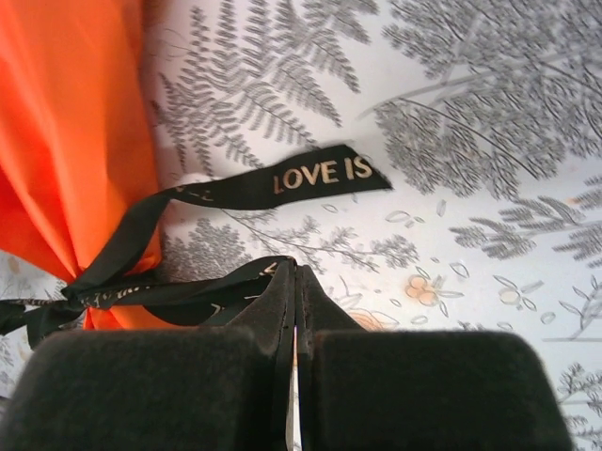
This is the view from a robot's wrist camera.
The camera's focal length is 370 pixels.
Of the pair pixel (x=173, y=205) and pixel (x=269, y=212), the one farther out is pixel (x=173, y=205).
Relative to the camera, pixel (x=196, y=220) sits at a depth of 247 millimeters.
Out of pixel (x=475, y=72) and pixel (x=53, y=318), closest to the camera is pixel (x=475, y=72).
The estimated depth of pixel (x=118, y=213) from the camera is 223 millimeters.
